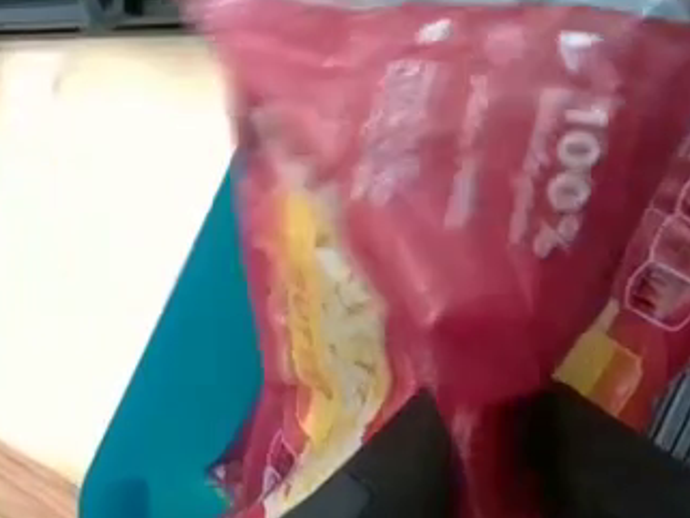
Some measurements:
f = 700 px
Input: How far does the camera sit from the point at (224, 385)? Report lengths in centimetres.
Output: Roughly 17.2 cm.
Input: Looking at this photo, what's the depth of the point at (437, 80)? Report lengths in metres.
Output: Around 0.096 m.
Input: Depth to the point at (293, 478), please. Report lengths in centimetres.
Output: Its depth is about 12.5 cm.
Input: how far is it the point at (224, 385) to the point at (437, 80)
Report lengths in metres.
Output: Looks like 0.103 m.
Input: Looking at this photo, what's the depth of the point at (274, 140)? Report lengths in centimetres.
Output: 11.7 cm, roughly.
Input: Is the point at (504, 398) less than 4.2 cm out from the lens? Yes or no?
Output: no
